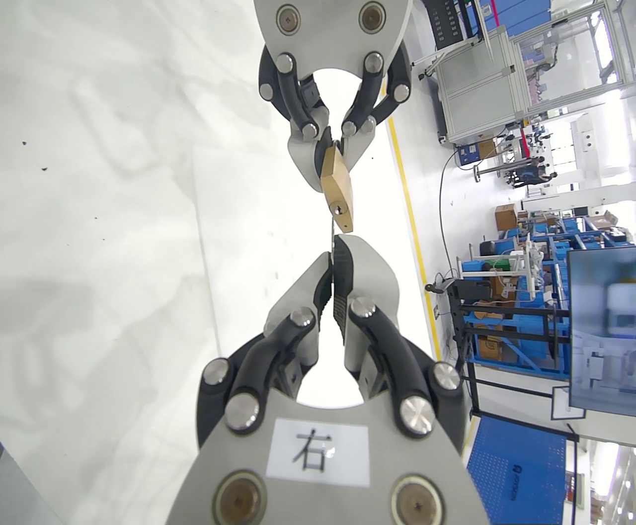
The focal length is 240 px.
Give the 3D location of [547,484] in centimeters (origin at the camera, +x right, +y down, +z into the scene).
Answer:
(217.5, 226.3, 191.4)

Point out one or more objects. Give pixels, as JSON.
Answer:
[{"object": "padlock", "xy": [337, 193]}, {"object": "thin key", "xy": [333, 232]}]

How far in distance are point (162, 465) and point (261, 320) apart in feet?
0.499

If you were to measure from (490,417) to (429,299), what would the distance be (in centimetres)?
209.0

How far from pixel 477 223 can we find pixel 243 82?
4.356m

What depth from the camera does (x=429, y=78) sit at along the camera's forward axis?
2.714m

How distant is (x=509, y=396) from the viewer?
260.9 centimetres

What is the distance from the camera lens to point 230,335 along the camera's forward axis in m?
0.234

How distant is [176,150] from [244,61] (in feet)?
0.467

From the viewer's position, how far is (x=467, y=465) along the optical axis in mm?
2373

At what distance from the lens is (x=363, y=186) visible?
0.396 meters

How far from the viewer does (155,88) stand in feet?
0.654

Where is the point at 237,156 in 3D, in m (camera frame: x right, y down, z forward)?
(-0.090, -0.102, 0.251)

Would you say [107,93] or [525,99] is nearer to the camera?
[107,93]

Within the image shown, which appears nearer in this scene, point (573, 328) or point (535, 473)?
point (573, 328)

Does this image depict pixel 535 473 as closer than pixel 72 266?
No

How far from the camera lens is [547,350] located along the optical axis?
2208 mm

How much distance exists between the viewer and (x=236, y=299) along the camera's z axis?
0.241 metres
